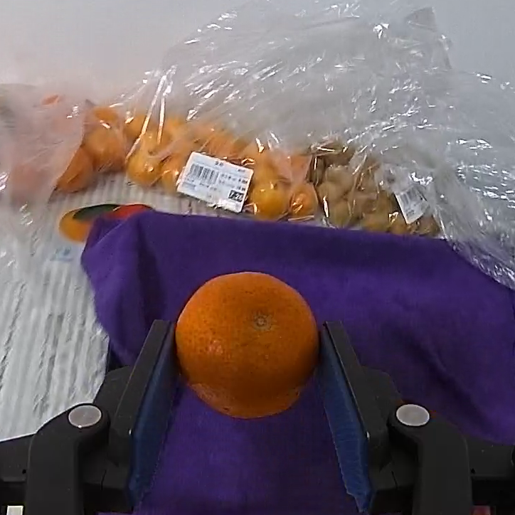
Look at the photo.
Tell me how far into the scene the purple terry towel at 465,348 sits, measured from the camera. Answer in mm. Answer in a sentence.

Seen from the camera, the purple terry towel at 465,348 lies at a depth of 303 mm.

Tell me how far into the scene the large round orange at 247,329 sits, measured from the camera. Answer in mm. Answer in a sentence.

Seen from the camera, the large round orange at 247,329 lies at a depth of 109 mm.

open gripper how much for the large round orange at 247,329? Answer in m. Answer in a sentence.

The large round orange at 247,329 measures 0.037 m across.

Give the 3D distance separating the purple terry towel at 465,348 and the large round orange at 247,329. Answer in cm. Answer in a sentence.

The straight-line distance between the purple terry towel at 465,348 and the large round orange at 247,329 is 27.0 cm.

